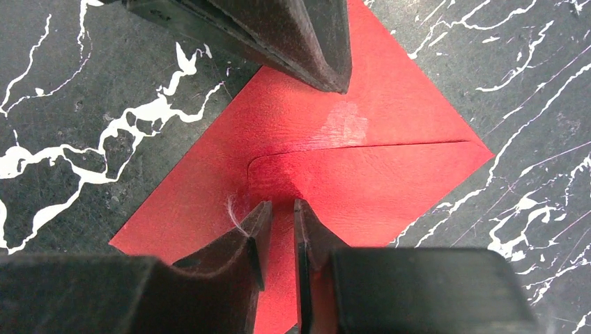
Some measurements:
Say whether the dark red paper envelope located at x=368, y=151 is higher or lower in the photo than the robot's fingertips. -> The dark red paper envelope located at x=368, y=151 is higher in the photo.
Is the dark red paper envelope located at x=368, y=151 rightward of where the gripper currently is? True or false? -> true
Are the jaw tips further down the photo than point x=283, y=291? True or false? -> False.
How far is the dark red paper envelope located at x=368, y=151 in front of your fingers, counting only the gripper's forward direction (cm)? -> The dark red paper envelope located at x=368, y=151: 1.6 cm.
